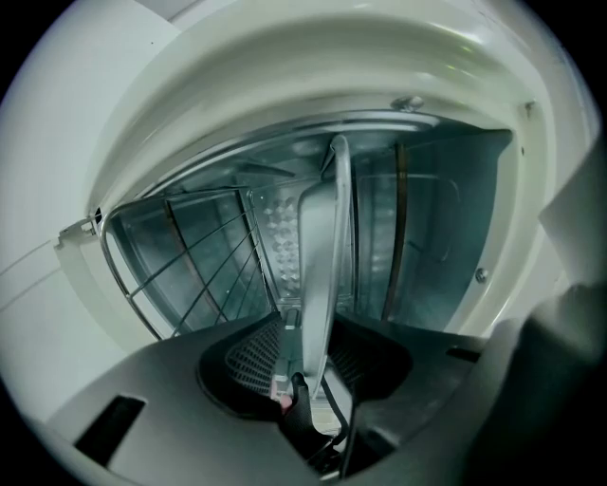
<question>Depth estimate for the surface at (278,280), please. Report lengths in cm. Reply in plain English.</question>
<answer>Somewhere near 35.4cm.</answer>
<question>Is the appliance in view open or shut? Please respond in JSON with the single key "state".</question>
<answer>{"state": "open"}</answer>
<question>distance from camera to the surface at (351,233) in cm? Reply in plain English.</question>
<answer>Close to 27.2cm.</answer>
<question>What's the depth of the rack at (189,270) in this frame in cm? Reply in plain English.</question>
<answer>Around 12.7cm.</answer>
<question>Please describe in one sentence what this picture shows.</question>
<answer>A dark gripper holds a flat, grey, tray-like object in front of the metallic interior of a white, oven-like appliance that has a wire rack inside.</answer>
